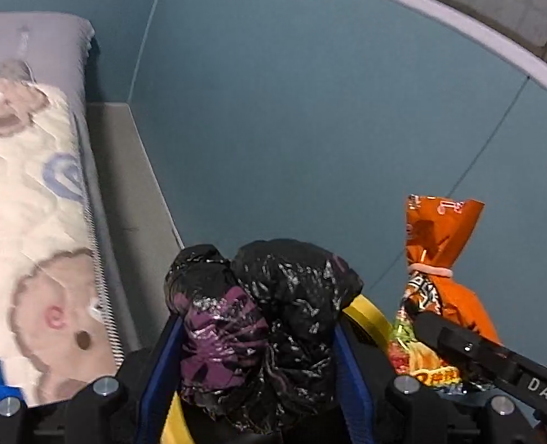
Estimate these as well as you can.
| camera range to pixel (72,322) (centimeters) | 24.6 |
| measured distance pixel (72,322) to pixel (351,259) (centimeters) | 40.5 |
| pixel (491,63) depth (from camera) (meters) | 0.316 |
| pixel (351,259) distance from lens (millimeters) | 523 |
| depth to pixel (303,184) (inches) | 23.7 |
